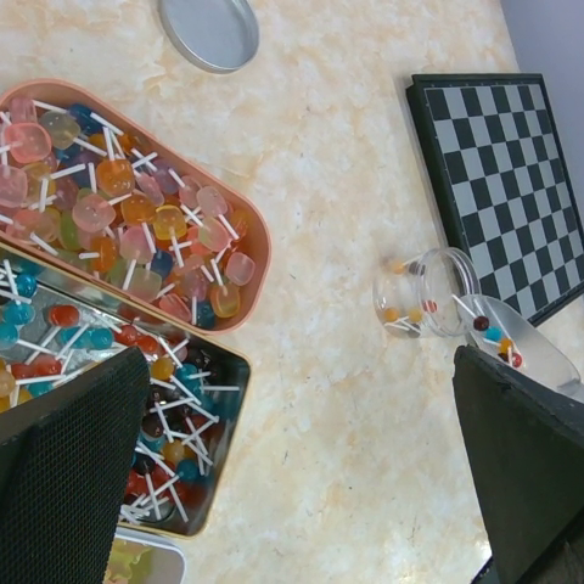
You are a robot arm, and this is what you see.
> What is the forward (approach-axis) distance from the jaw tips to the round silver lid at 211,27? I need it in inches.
Looks like 13.8 inches.
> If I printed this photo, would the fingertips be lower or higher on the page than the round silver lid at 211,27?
The fingertips are lower in the photo.
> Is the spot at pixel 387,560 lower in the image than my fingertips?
Yes.
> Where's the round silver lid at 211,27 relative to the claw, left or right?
Pretty sure it's left.
